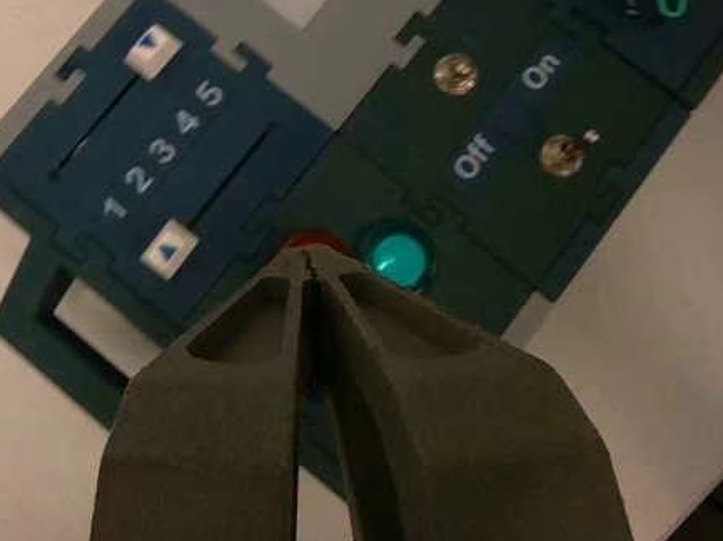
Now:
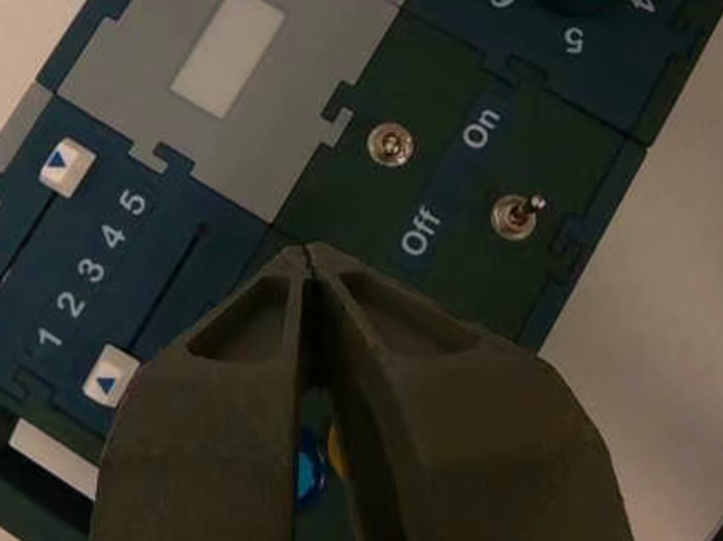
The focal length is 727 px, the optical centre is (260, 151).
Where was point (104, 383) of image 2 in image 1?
[165, 251]
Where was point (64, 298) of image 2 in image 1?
[133, 173]
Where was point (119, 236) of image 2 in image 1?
[193, 123]
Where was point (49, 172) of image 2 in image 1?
[134, 56]
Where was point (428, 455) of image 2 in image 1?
on the gripper
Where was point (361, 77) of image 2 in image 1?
[435, 10]
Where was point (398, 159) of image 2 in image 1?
[461, 89]
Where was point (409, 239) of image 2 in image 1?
[463, 162]
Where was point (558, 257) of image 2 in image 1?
[598, 198]
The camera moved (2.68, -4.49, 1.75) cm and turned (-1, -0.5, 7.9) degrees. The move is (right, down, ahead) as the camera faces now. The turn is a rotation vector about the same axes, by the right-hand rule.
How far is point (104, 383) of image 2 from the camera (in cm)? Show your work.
Same point in image 1: (165, 251)
Lens distortion: small
Without the rotation = (165, 251) rotated by (1, 0.5, -7.9) degrees = (185, 250)
Parallax in y = 250 - 383 = -133 px
Pixels from centre = 250 - 151 = 99 px
Depth = (focal length * move down - pixels from centre * move ahead) / parallax = (727 * (-4.49) - 99 * 1.75) / (-133) = (-3264.23 - 173.25) / (-133) = -3437.48 / (-133) = 25.8 cm
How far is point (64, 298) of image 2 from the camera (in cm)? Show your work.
Same point in image 1: (133, 173)
Lens distortion: small
Without the rotation = (133, 173) rotated by (1, 0.5, -7.9) degrees = (143, 177)
Parallax in y = 177 - 298 = -121 px
Pixels from centre = 177 - 151 = 26 px
Depth = (focal length * move down - pixels from centre * move ahead) / parallax = (727 * (-4.49) - 26 * 1.75) / (-121) = (-3264.23 - 45.5) / (-121) = -3309.73 / (-121) = 27.4 cm
